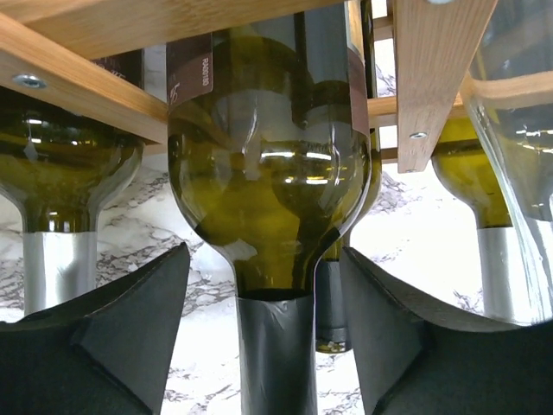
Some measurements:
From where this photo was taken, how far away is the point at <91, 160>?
About 148 mm
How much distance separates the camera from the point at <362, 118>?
About 115 mm
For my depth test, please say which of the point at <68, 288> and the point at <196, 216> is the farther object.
The point at <68, 288>
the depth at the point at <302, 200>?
About 105 mm
